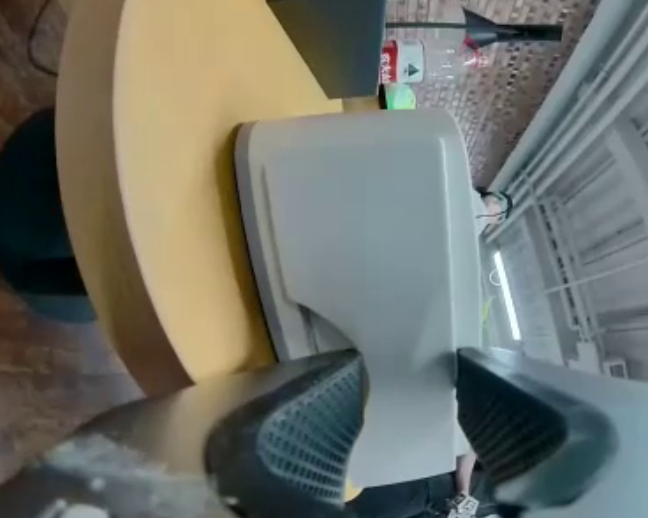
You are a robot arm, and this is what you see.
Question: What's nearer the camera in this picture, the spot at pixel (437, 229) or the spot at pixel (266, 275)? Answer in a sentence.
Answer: The spot at pixel (437, 229) is closer.

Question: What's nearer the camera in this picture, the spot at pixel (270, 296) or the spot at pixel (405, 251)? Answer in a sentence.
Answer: The spot at pixel (405, 251) is closer.

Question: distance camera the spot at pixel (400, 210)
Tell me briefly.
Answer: Estimated at 88 mm.

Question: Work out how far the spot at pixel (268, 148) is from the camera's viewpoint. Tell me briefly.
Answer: 96 mm from the camera.

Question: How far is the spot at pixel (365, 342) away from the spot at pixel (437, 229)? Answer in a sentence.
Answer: The distance is about 54 mm.

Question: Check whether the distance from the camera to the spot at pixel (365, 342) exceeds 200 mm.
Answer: no

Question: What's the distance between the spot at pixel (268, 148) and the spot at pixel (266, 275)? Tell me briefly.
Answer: Estimated: 51 mm.

